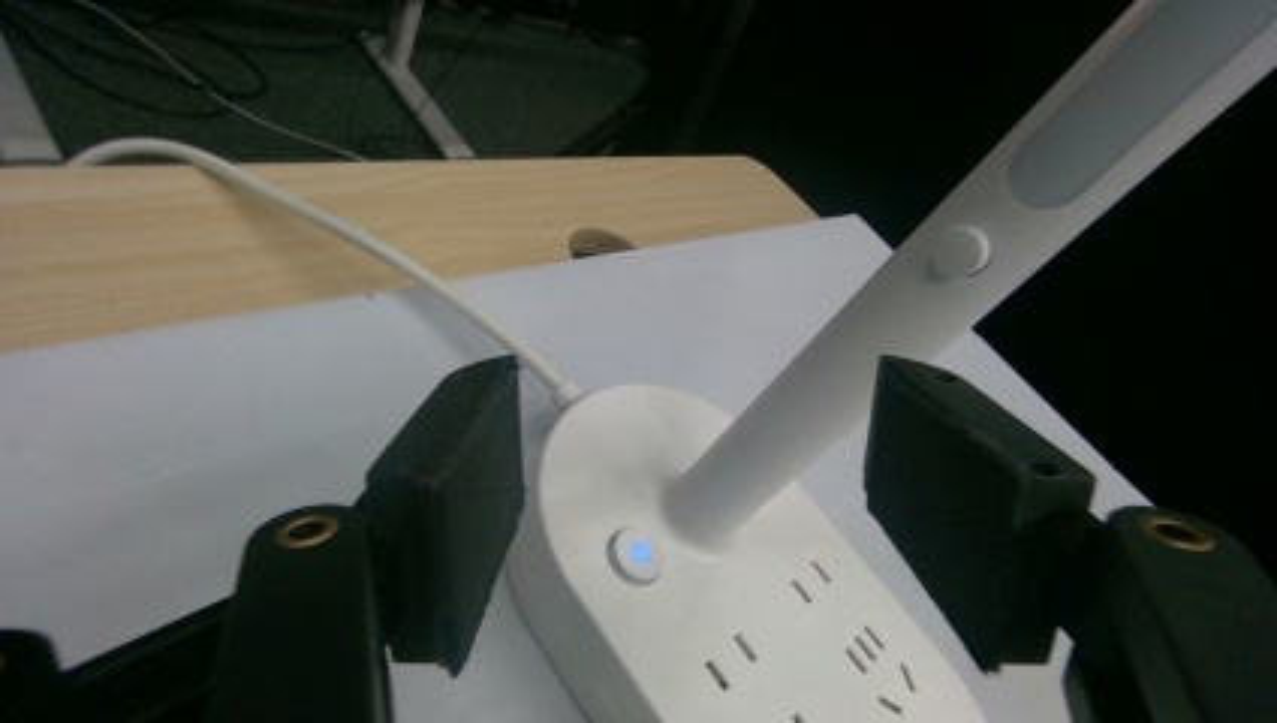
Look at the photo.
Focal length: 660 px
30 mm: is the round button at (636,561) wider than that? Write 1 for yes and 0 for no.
0
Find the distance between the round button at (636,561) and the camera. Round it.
17 cm
